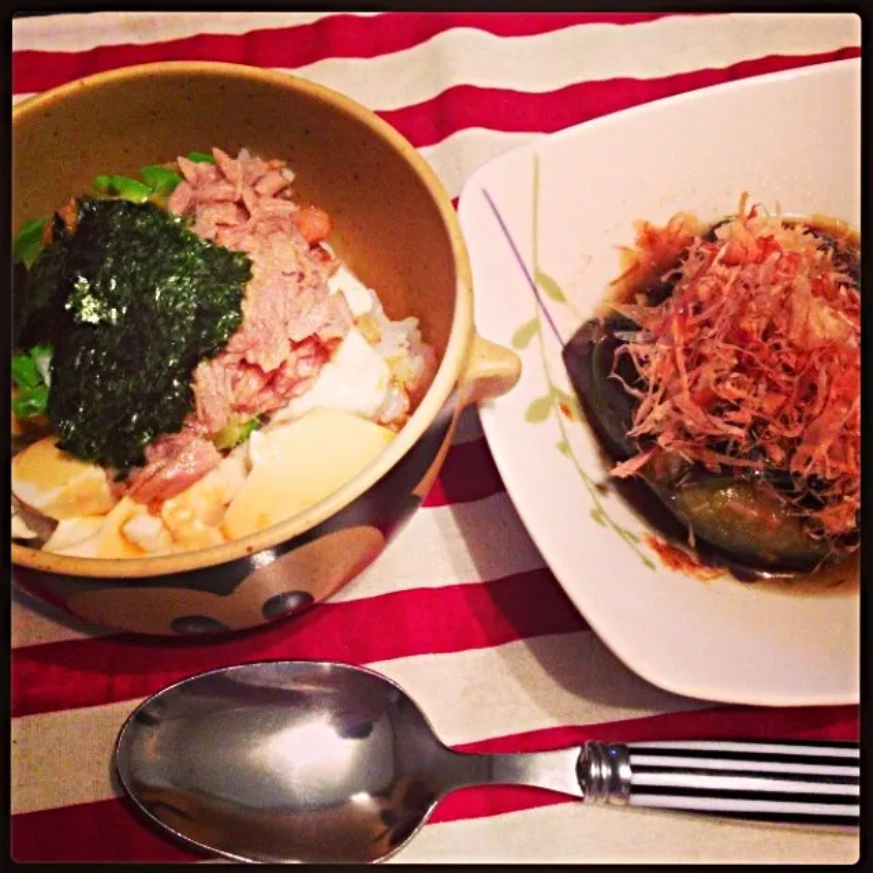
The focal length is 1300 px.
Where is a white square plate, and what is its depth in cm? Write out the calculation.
Location: (574, 279)
Edges: (640, 109), (672, 689)
Size in the image = √((672 − 640)² + (689 − 109)²) = 581 px
Physical size ≈ 13.9 cm
Distance from the camera = focal length × physical size ÷ size in the image = 1300 × 13.9 ÷ 581 = 31.1 cm
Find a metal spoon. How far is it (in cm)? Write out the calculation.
Location: (399, 771)
Edges: (115, 754), (858, 787)
Size in the image = √((858 − 115)² + (787 − 754)²) = 744 px
Physical size ≈ 15.4 cm
Distance from the camera = focal length × physical size ÷ size in the image = 1300 × 15.4 ÷ 744 = 26.9 cm
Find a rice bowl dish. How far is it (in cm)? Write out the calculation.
Location: (209, 357)
Edges: (12, 488), (340, 262)
Size in the image = √((340 − 12)² + (488 − 262)²) = 398 px
Physical size ≈ 8.3 cm
Distance from the camera = focal length × physical size ÷ size in the image = 1300 × 8.3 ÷ 398 = 27.1 cm
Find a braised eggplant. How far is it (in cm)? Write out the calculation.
Location: (691, 487)
Edges: (599, 317), (795, 571)
Size in the image = √((795 − 599)² + (571 − 317)²) = 321 px
Physical size ≈ 7.5 cm
Distance from the camera = focal length × physical size ÷ size in the image = 1300 × 7.5 ÷ 321 = 30.4 cm
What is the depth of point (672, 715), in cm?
28.1
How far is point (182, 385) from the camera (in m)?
0.266
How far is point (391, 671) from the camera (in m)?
0.284
